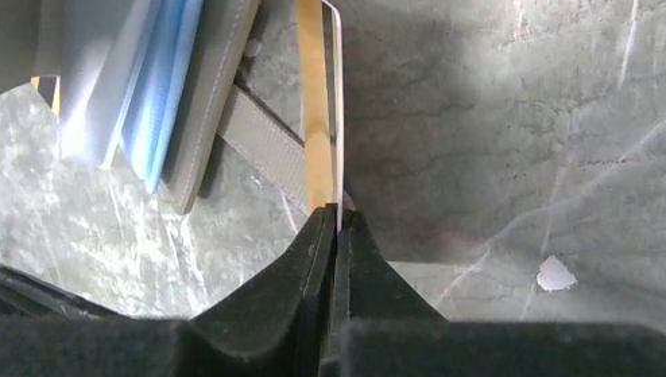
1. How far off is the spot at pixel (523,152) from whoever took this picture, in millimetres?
130 mm.
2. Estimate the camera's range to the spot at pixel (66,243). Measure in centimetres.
34.2 cm.
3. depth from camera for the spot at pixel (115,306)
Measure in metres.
0.329 m.
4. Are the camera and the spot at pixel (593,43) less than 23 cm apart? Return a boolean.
True
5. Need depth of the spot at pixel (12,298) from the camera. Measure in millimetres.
431 mm.
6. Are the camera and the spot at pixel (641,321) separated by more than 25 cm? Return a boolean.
False
